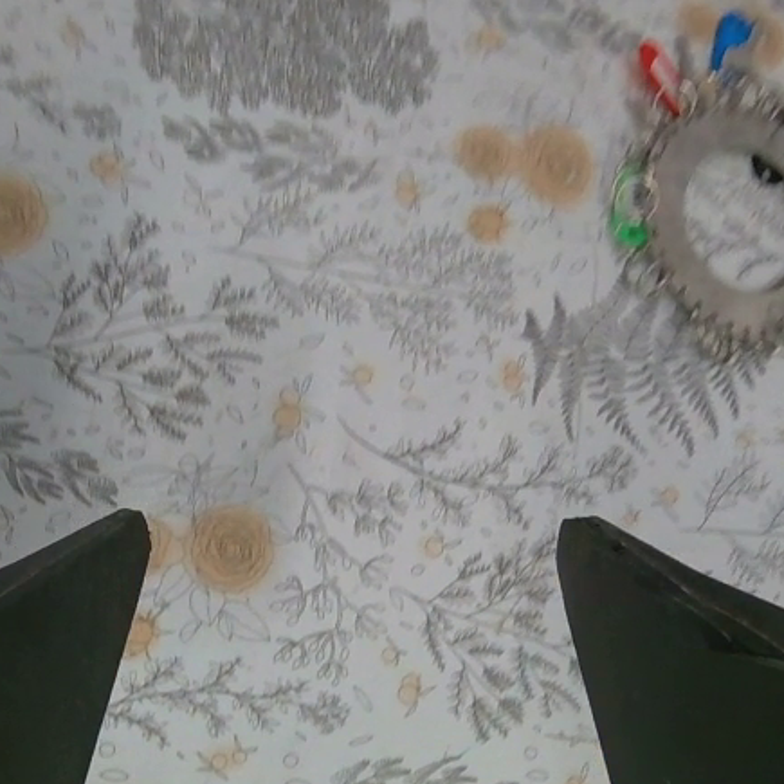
Determine the axial distance between the fingertips and the blue key at pixel (736,27). Answer in centimetres. Answer: 37.2
What left-right shift would put the TCP in line with the blue key at pixel (736,27) (centimetres)? Positive means right. Answer: +22.5
